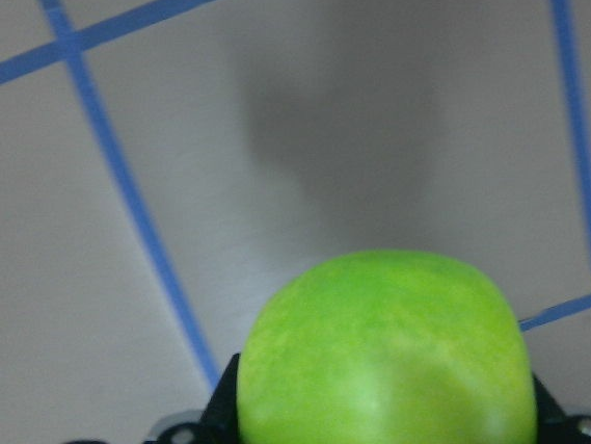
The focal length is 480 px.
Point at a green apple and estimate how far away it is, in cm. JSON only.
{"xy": [386, 345], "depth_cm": 11.0}
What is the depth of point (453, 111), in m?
0.257
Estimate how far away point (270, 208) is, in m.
0.266
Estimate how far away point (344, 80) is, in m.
0.249
